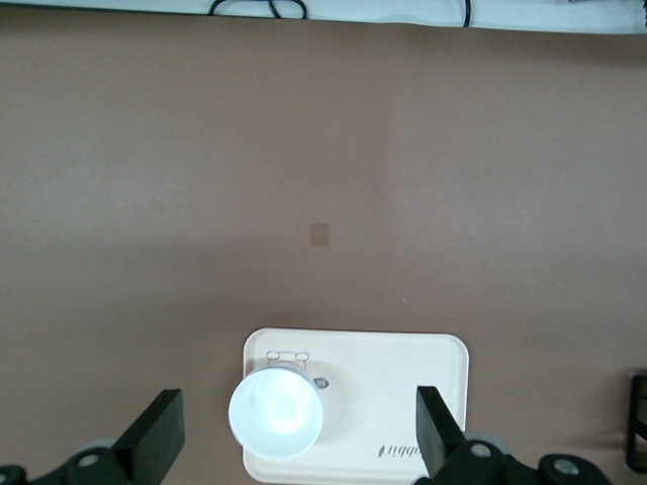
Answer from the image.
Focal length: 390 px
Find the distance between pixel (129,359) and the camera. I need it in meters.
Approx. 0.553 m

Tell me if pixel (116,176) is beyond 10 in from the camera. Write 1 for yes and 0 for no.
1

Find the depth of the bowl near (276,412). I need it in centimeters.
Approx. 53.4 cm

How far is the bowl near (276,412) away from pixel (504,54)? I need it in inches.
Approx. 22.3 in

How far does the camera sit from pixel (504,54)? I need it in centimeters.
Approx. 50.6 cm

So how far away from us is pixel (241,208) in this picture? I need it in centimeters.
Approx. 53.3 cm

